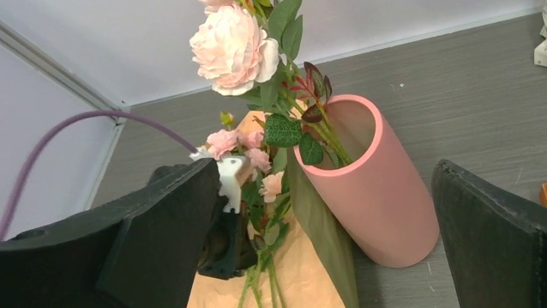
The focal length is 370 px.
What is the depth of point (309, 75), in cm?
32.8
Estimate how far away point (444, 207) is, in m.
0.134
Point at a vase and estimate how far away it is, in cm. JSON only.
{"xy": [375, 193], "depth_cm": 34.5}
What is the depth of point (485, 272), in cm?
10.0
